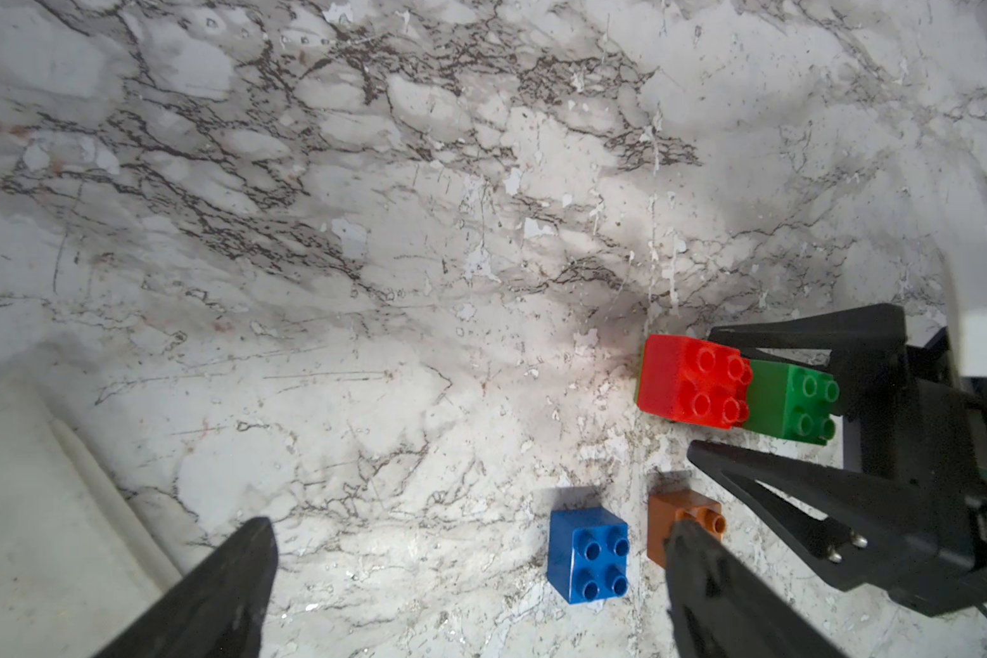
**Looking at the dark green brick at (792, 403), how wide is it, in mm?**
39 millimeters.

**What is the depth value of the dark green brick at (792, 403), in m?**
0.184 meters.

